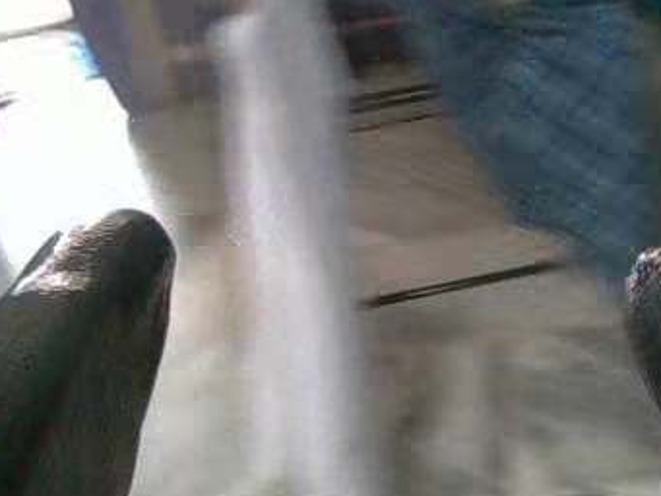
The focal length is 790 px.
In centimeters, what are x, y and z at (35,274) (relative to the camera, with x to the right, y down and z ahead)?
(-2.9, 0.3, 7.8)

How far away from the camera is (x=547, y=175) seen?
0.71m

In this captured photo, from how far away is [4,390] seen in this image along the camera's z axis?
64mm

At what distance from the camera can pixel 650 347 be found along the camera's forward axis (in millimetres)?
95

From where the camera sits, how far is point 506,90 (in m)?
0.69

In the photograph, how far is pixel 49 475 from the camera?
0.07m

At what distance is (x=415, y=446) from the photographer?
108.9 centimetres

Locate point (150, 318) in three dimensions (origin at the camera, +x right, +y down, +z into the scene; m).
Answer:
(-0.019, 0.008, 0.086)

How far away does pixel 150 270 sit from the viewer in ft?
0.28

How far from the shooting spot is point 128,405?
0.269 ft

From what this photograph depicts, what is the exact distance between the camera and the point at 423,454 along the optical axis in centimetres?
107.6
